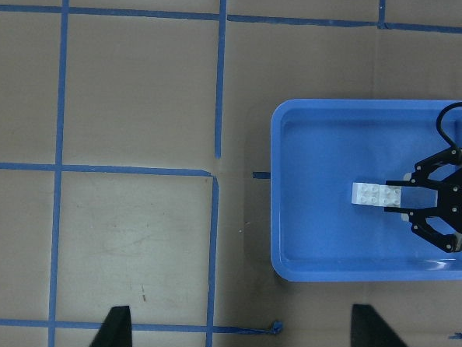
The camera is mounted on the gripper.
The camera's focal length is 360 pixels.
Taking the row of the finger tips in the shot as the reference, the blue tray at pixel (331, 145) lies above it.
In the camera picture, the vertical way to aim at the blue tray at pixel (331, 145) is up.
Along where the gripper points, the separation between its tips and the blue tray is 41 centimetres.
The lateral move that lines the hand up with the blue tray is 16 centimetres to the right.
